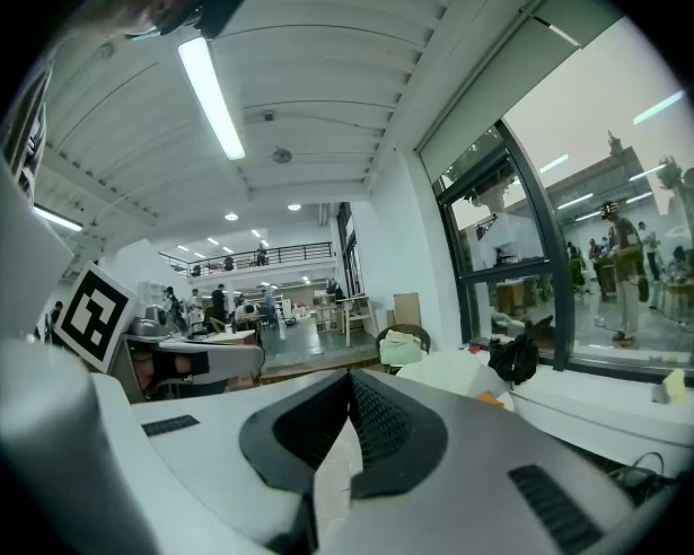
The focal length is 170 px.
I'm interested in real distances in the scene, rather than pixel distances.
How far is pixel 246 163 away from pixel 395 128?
180.0cm

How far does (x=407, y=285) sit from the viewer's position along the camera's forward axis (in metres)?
1.99

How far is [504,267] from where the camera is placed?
999 mm

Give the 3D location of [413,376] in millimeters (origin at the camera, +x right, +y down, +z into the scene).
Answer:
(513, 762, 1146)

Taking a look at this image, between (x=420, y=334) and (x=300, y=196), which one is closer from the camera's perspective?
(x=420, y=334)

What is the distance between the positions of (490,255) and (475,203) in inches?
18.43

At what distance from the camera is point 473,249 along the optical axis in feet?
4.33

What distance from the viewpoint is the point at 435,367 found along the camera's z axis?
1124 millimetres

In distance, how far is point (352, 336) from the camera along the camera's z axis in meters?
3.11

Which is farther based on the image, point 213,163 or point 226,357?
point 213,163

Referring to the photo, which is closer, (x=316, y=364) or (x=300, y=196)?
(x=316, y=364)

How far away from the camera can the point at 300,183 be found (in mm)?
2422

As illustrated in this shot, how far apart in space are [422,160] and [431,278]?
52.52 inches

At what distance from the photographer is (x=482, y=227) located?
118.4 centimetres

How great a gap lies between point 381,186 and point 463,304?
1.88 m

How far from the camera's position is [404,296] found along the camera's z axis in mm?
2084

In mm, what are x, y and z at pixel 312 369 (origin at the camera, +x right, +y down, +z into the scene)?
(-461, 1196, 2029)

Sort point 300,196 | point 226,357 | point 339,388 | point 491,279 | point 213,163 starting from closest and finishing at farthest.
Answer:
1. point 339,388
2. point 226,357
3. point 491,279
4. point 213,163
5. point 300,196

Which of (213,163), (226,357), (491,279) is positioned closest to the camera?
(226,357)

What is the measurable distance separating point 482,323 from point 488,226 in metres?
0.99

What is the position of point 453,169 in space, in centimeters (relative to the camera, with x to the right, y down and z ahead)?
(102.2, -105.9, 134.1)

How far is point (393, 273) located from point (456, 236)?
3.342 feet

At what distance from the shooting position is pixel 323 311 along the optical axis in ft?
13.16
